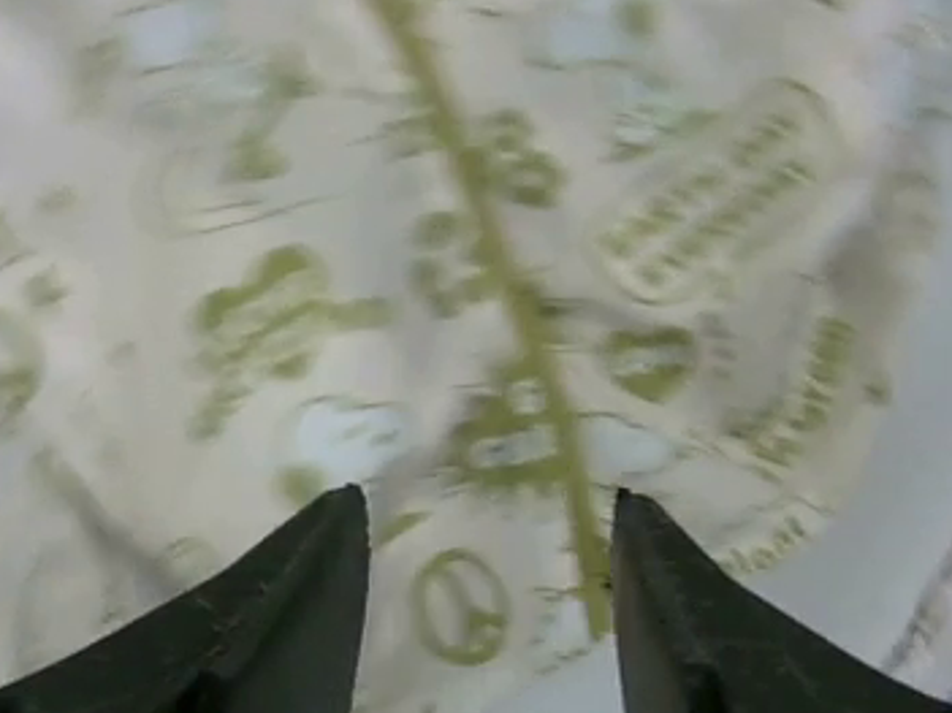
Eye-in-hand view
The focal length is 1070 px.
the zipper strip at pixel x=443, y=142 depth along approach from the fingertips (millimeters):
155
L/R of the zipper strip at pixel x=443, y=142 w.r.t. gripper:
left
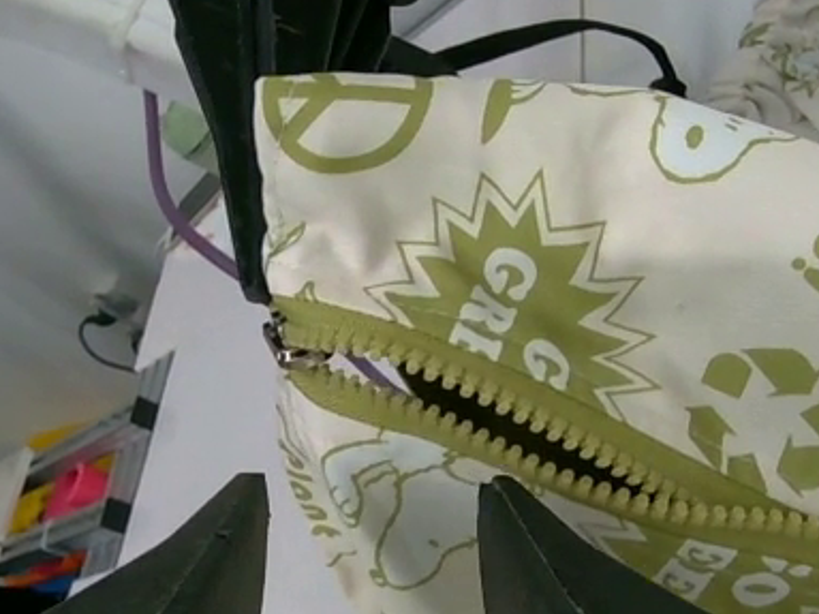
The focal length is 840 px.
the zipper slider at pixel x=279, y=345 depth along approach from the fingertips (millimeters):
32
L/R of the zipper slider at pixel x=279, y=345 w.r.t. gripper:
left
